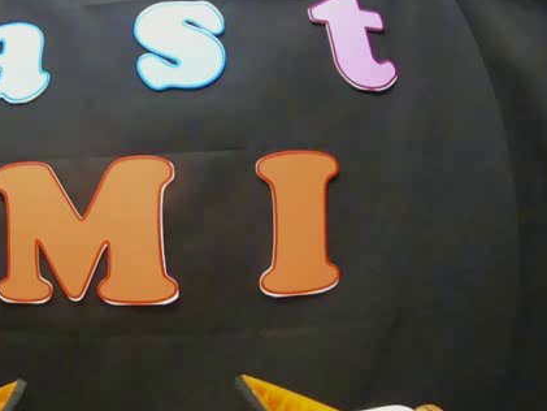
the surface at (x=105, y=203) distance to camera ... 717 millimetres
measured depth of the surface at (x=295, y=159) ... 810 millimetres
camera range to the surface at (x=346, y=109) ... 858 millimetres
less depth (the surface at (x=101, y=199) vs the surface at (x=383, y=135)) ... the surface at (x=101, y=199)
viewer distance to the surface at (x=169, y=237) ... 740 millimetres
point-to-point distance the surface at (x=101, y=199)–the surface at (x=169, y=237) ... 149 millimetres
